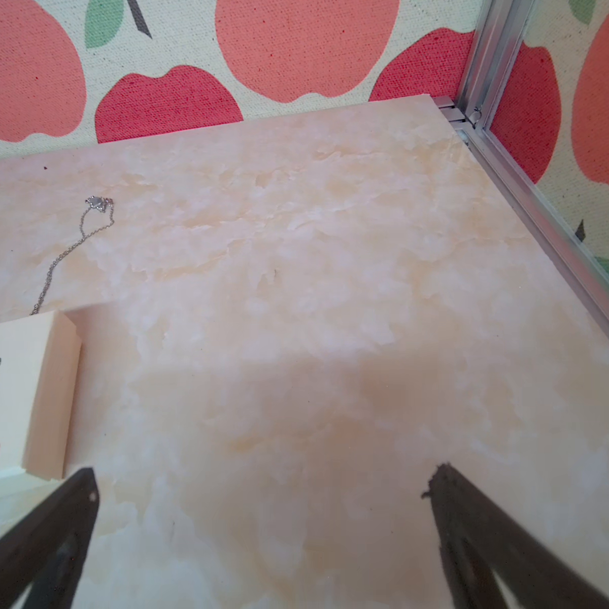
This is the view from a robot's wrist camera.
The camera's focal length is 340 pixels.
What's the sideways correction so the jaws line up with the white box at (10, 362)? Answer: Left by 14.0 centimeters.
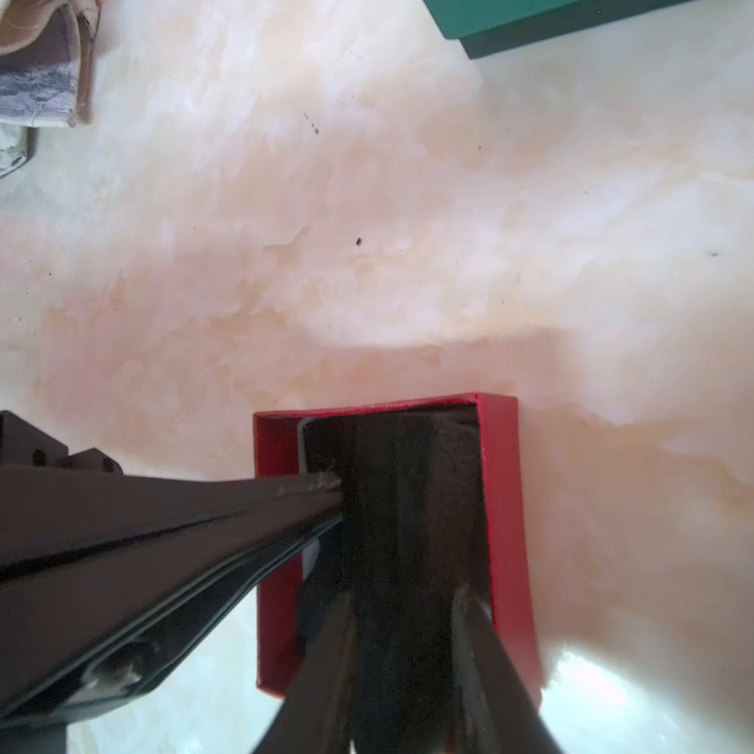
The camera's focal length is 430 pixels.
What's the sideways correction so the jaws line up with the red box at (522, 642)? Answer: Right by 3.2 centimeters.
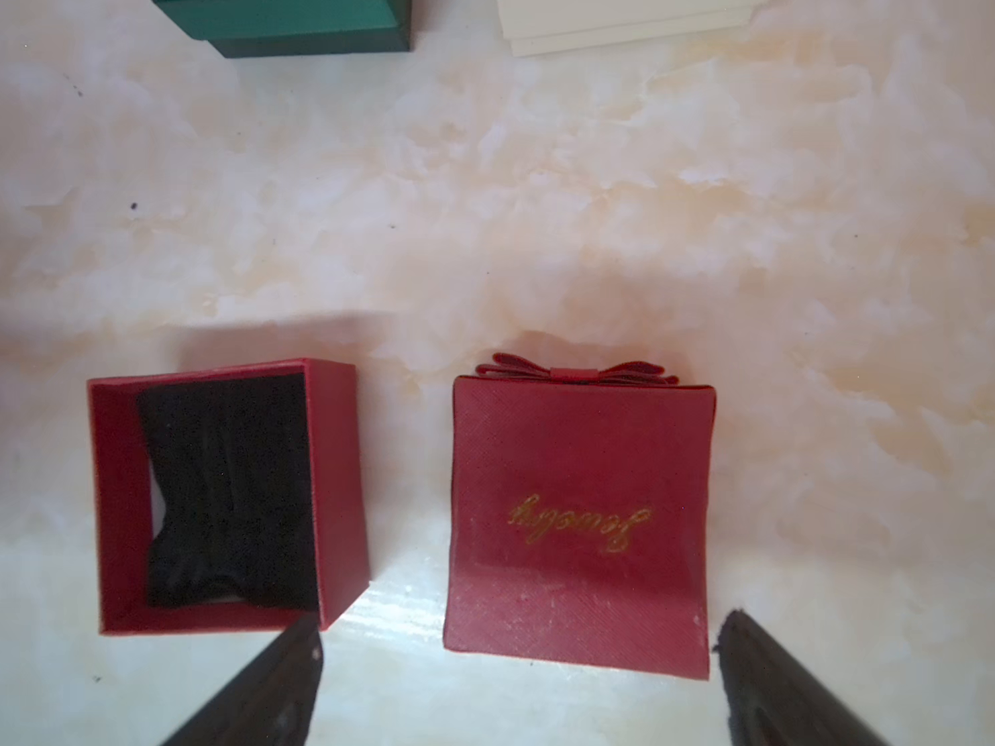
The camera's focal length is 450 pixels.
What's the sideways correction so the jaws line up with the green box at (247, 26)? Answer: Left by 9.9 centimeters.
